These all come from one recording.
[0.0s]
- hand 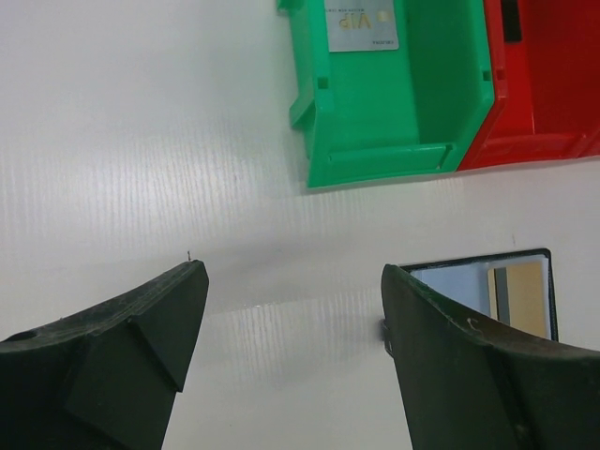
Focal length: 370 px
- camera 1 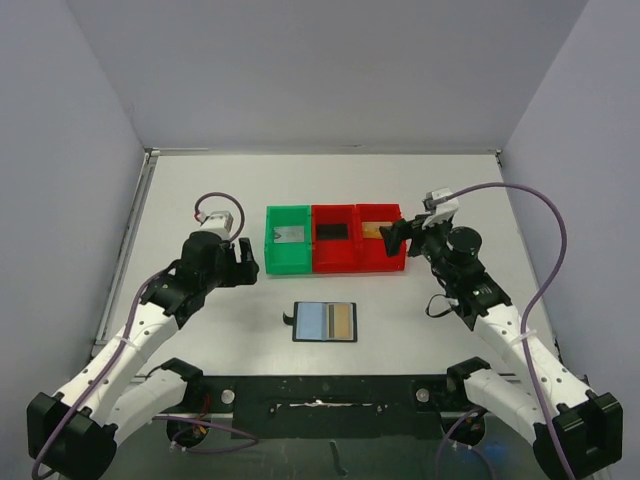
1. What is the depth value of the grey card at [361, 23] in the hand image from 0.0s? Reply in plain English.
It's 28.9 cm away.
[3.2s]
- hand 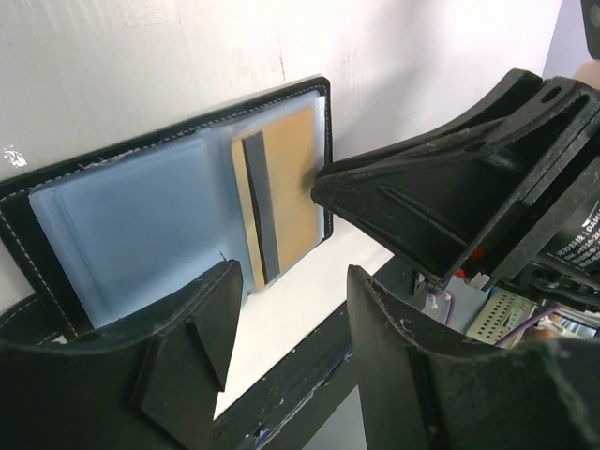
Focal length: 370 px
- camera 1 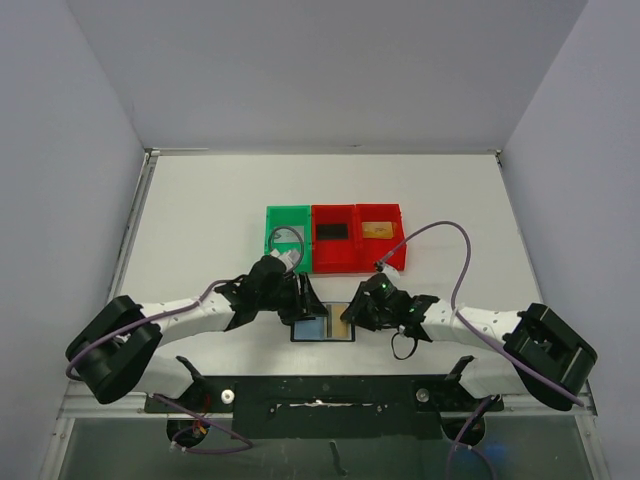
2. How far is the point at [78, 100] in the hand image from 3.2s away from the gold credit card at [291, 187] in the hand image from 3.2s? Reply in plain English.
~10.5 cm
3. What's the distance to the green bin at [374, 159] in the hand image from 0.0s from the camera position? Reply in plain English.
Approximately 25.5 cm.
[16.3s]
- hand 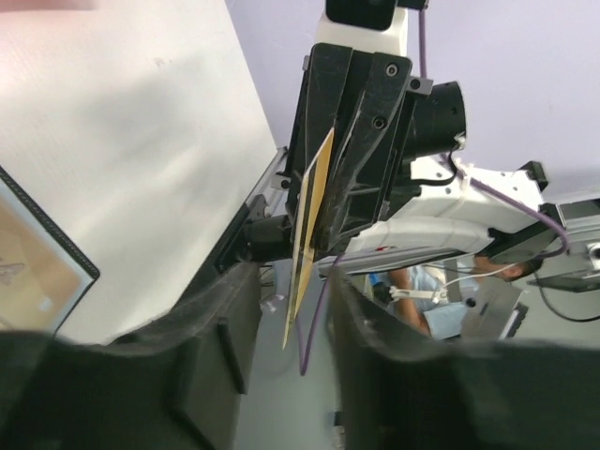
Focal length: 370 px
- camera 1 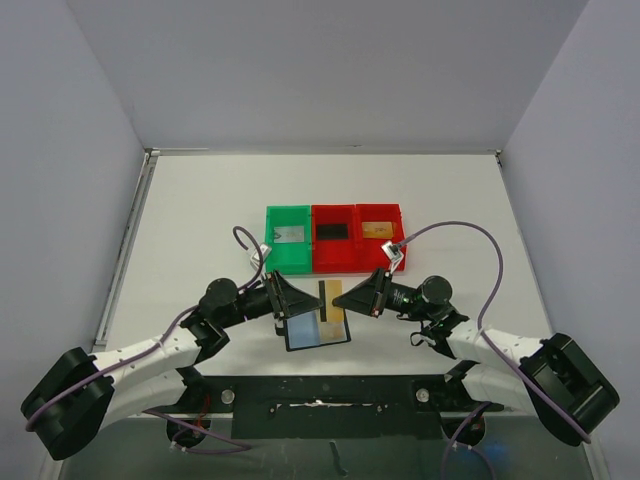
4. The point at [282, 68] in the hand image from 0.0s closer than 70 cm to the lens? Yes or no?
yes
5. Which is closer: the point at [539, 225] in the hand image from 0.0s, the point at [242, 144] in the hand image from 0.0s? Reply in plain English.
Closer: the point at [242, 144] in the hand image from 0.0s
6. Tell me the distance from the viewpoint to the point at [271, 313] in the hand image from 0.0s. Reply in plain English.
Its depth is about 28.6 cm.
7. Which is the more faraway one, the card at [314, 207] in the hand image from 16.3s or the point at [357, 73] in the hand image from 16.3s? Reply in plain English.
My answer is the point at [357, 73] in the hand image from 16.3s.
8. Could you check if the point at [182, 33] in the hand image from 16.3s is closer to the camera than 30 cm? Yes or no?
no
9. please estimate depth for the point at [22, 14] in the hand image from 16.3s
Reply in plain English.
That's 25.5 cm.
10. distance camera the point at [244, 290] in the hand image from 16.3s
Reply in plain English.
Somewhere near 12.1 cm.
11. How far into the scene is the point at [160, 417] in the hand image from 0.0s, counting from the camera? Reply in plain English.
Its depth is about 10.5 cm.
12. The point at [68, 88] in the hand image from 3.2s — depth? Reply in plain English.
It's about 11.9 cm away.
